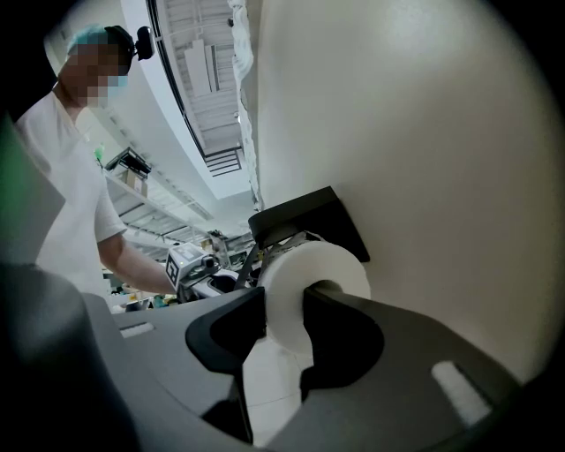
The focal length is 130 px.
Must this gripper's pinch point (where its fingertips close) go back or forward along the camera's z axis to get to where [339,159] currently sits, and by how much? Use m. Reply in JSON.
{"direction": "forward", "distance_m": 0.022}

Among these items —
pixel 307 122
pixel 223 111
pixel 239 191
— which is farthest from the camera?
pixel 223 111

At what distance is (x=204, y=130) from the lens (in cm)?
357.7

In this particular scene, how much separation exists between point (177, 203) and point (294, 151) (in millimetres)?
3454

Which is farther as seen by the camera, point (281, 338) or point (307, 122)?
point (307, 122)

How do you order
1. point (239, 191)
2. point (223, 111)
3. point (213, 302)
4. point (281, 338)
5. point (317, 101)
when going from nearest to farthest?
point (213, 302) < point (281, 338) < point (317, 101) < point (239, 191) < point (223, 111)

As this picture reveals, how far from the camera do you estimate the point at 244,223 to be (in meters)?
3.588

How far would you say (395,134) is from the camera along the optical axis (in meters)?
0.066

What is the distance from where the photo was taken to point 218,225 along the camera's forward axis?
3644mm

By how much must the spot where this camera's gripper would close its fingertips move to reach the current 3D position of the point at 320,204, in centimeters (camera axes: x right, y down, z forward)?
(4.8, -7.3, 3.7)

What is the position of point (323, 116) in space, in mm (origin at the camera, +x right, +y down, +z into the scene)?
(43, -117, 121)

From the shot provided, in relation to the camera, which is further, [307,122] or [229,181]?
[229,181]

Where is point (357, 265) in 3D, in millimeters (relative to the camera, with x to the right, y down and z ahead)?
(63, 38, 105)

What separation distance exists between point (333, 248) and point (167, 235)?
102.94 inches

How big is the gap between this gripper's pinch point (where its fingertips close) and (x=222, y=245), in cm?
373.4

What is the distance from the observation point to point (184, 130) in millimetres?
1422

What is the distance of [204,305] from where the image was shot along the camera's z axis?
0.065 metres

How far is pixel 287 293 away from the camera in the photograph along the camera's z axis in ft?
0.319

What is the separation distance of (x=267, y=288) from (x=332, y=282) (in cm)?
5.3

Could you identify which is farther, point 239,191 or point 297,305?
point 239,191

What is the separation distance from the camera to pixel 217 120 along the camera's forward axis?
3.461m

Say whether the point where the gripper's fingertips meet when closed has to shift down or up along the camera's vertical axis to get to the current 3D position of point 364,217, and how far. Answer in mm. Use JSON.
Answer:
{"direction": "up", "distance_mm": 58}

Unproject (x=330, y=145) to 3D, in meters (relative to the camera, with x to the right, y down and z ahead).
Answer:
(0.052, -0.086, 0.132)

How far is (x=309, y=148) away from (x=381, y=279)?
0.188m

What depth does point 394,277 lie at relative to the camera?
0.103m

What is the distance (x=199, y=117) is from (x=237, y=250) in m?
4.231

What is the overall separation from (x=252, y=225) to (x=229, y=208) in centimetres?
349.9
